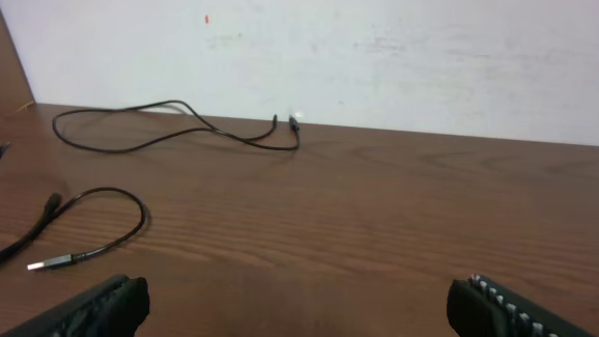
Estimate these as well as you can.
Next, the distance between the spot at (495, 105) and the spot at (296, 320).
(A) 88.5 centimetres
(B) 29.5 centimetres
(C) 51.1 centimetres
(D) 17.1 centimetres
C
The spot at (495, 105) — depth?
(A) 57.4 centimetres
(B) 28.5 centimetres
A
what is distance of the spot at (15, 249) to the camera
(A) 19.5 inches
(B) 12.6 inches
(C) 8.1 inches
B
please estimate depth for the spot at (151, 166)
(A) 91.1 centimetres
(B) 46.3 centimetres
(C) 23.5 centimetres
B
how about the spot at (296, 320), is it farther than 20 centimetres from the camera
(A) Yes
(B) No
A
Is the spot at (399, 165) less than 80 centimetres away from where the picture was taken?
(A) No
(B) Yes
B
